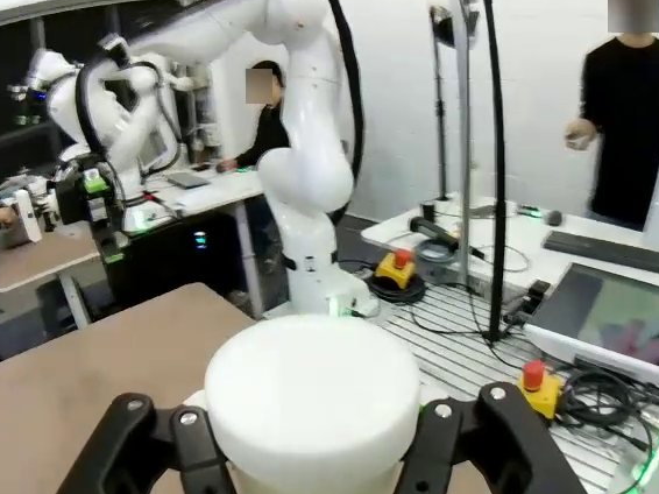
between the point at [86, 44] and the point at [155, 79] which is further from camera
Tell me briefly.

I think the point at [86, 44].

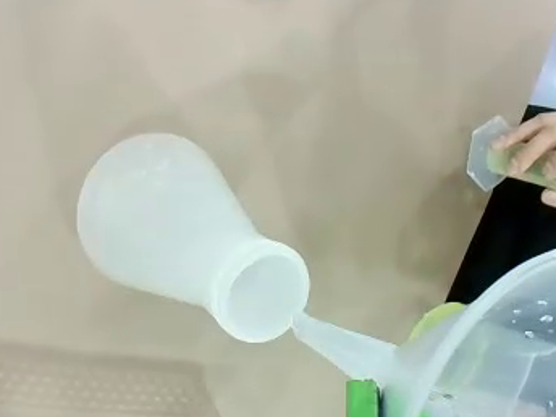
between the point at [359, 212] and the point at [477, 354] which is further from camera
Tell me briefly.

I think the point at [359, 212].

